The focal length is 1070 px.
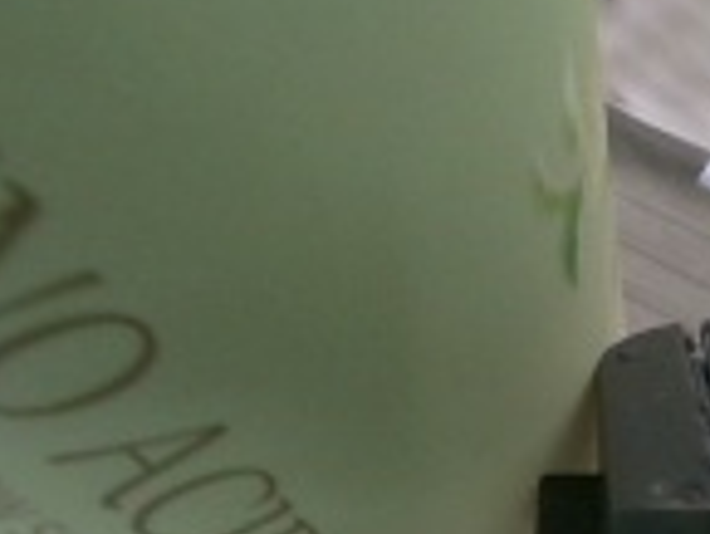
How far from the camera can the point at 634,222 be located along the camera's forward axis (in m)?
0.216

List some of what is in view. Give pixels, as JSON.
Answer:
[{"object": "green bottle", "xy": [51, 134]}]

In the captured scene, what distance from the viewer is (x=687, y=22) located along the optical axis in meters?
0.197

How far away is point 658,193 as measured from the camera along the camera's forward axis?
21.8 cm

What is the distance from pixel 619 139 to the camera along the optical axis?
228 millimetres
